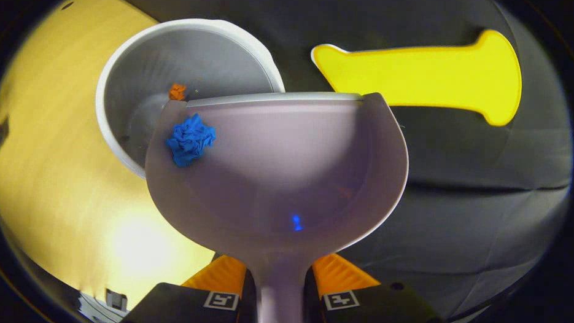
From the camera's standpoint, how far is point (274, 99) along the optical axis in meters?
0.168

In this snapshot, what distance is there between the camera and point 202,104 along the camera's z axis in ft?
0.560

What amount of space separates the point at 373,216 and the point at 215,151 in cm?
14.5

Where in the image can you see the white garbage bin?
(131, 116)

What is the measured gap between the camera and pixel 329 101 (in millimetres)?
168

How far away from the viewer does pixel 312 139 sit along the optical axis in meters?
0.172

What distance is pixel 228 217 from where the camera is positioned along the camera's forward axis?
0.500 ft

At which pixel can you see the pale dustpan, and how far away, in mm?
(279, 178), 169 mm

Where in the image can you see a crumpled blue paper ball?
(191, 139)

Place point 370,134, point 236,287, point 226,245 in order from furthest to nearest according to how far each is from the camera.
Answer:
point 370,134 > point 226,245 > point 236,287

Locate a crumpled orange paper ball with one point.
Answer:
[177, 93]

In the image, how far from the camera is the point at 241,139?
17.3cm

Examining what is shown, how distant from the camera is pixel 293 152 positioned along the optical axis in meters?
0.172

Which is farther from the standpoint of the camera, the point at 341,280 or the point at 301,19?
the point at 301,19

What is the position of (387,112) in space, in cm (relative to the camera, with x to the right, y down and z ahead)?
(8.8, -4.9, 15.2)

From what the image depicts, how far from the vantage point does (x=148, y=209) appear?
0.982 ft

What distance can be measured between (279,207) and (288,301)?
0.302ft

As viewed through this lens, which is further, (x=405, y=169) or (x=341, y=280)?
(x=405, y=169)

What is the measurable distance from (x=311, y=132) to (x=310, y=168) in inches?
1.44

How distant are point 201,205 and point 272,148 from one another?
85 millimetres

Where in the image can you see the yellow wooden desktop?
[51,190]

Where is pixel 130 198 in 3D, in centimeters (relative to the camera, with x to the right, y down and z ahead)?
(-29.0, 7.9, 27.4)
